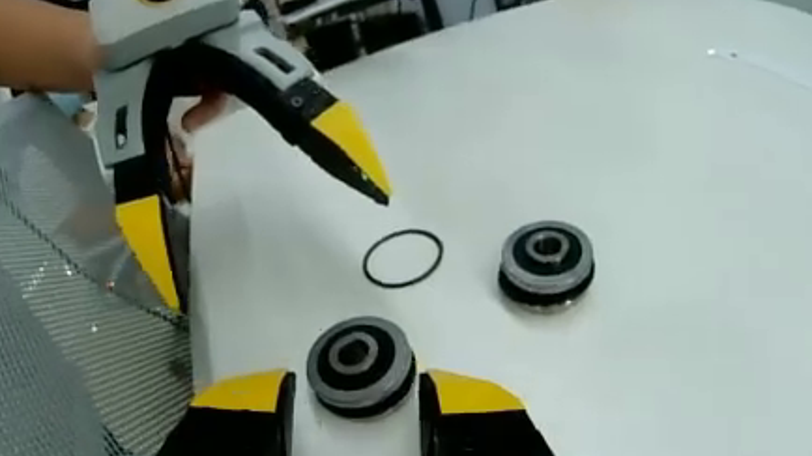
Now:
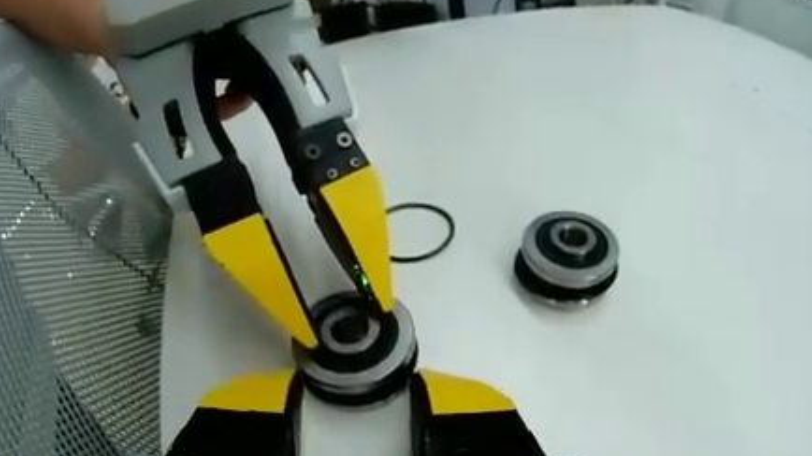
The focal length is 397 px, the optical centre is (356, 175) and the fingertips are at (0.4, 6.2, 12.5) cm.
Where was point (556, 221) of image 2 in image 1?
[531, 233]
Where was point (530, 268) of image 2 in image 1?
[511, 280]
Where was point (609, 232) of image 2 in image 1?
[582, 235]
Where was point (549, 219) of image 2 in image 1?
[524, 232]
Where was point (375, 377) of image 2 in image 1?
[378, 392]
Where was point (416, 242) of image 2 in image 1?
[407, 267]
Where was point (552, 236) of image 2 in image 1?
[528, 248]
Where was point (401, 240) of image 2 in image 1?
[392, 267]
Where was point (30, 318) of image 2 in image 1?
[67, 371]
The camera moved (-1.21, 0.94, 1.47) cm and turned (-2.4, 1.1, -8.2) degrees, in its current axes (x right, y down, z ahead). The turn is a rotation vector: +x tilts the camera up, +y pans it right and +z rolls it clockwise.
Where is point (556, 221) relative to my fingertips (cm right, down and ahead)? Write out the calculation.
Same point in image 1: (531, 233)
Lens distortion: too large to triangulate
Estimated depth ≈ 15.0 cm
Right of the camera ≈ 8.4 cm
Down from the camera ≈ 1.9 cm
From the fingertips = (right, down, depth) − fingertips = (8.4, 1.9, 15.0) − (0.4, 6.2, 12.5) = (8.0, -4.3, 2.5) cm
Would closing now pinch that exact spot? no
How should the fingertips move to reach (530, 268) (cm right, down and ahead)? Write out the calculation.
Same point in image 1: (511, 280)
Lens distortion: too large to triangulate
Estimated depth ≈ 13.8 cm
Right of the camera ≈ 6.6 cm
Down from the camera ≈ 3.5 cm
From the fingertips = (right, down, depth) − fingertips = (6.6, 3.5, 13.8) − (0.4, 6.2, 12.5) = (6.2, -2.7, 1.3) cm
Would closing now pinch that exact spot? no
